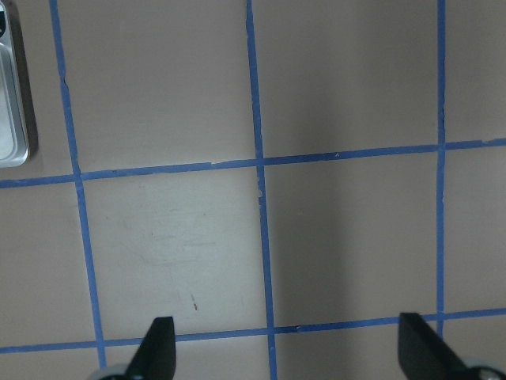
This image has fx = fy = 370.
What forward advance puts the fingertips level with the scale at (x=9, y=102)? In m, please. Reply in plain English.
To be level with the scale at (x=9, y=102), the gripper must still advance 0.290 meters.

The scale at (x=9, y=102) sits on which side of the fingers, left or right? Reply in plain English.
To bring the tool in line with the scale at (x=9, y=102), nudge it left.

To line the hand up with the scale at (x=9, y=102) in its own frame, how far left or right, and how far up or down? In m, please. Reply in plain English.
The alignment correction needed for the scale at (x=9, y=102) in gripper coordinates is 0.307 meters left and 0.131 meters up.

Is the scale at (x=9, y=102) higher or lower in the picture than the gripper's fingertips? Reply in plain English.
The scale at (x=9, y=102) is higher in the picture.

